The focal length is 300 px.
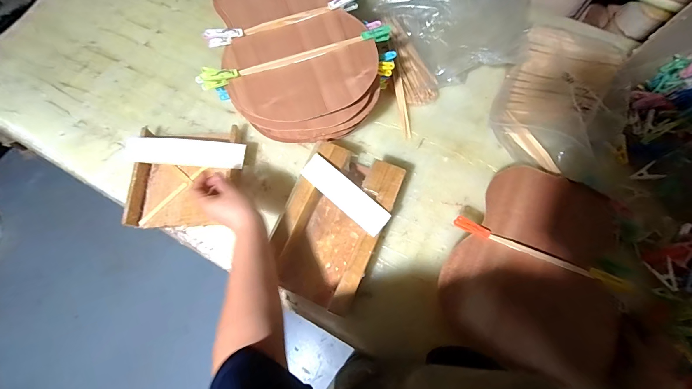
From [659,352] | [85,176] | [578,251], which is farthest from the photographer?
[85,176]

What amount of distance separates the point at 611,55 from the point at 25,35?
4.394ft

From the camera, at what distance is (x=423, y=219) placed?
55.9 cm

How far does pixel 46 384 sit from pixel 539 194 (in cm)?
194.7

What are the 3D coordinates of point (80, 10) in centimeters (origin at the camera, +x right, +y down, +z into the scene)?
(-68.8, -47.6, 76.6)

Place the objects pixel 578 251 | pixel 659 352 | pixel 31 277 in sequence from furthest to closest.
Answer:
pixel 31 277 → pixel 578 251 → pixel 659 352

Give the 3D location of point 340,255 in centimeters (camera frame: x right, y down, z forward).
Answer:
(-0.9, 11.0, 52.9)

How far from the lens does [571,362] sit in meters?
0.412

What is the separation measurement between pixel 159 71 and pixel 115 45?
0.156 metres

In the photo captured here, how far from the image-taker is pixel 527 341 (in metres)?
0.429

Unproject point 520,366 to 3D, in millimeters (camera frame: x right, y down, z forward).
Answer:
(248, 245, 419)

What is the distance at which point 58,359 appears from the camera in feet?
4.341

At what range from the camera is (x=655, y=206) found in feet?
1.766

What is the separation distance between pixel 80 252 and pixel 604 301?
2127 millimetres

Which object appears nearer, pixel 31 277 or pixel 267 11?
pixel 267 11

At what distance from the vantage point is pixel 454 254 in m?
0.477

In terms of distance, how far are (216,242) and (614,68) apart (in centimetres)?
81.8

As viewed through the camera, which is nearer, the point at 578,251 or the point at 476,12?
the point at 578,251

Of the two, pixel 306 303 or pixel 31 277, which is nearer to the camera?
pixel 306 303

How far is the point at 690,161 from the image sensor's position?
1.871 feet

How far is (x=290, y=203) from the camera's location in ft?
1.706

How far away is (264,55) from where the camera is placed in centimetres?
49.1

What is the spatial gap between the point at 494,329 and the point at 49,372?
181.6 cm
